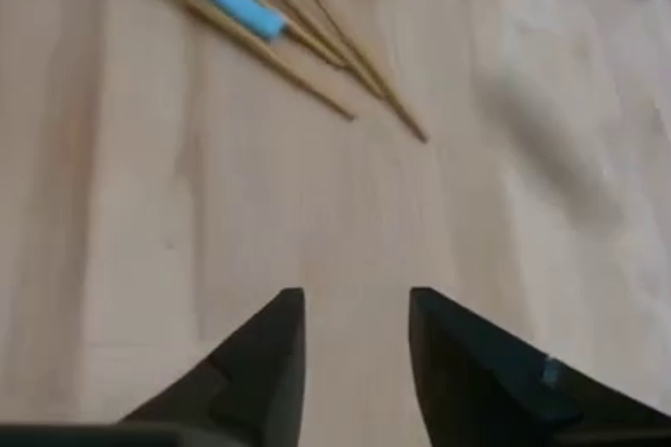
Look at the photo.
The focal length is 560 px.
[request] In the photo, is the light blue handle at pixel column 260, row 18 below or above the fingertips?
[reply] In the photo, the light blue handle at pixel column 260, row 18 is above the fingertips.
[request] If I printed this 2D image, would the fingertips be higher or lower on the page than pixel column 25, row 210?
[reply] In the 2D image, the fingertips appear lower than pixel column 25, row 210.
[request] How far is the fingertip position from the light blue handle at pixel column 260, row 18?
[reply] Around 22.1 centimeters to the light blue handle at pixel column 260, row 18.
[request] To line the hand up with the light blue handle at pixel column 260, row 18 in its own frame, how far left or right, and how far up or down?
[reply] The in-plane displacement from the gripper axis to the light blue handle at pixel column 260, row 18 amounts to 3.4 centimeters left and 4.8 centimeters up.
